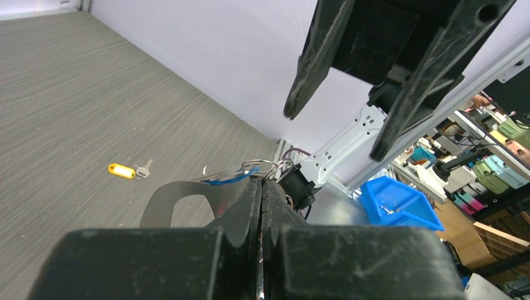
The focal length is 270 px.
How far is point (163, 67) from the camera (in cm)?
82.0
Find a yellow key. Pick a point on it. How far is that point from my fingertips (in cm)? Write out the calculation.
Where the fingertips would meet: at (260, 184), depth ~ 14.9 cm
Yellow key: at (118, 170), depth ~ 50.4 cm
Forward = object depth - fingertip depth = 50.4 - 14.9 = 35.5 cm
Right of the fingertips ~ -27.2 cm
Down from the fingertips ~ 1.7 cm
Total distance = sqrt(forward**2 + right**2 + down**2) = sqrt(35.5**2 + (-27.2)**2 + 1.7**2) = 44.8 cm
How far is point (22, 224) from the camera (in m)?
0.372
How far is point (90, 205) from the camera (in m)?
0.439
